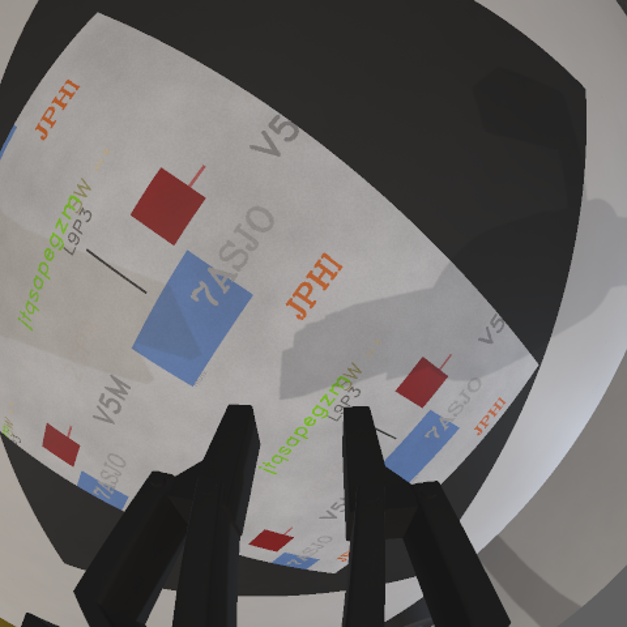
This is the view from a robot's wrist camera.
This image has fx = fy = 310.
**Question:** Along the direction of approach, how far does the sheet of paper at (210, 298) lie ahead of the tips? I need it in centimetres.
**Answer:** Something like 2.6 centimetres.

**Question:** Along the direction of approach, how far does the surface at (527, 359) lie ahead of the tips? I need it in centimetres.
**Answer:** Something like 5.4 centimetres.

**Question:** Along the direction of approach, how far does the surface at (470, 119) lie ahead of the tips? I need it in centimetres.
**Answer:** Something like 6.4 centimetres.

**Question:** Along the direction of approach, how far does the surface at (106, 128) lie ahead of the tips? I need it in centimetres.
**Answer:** Something like 2.9 centimetres.

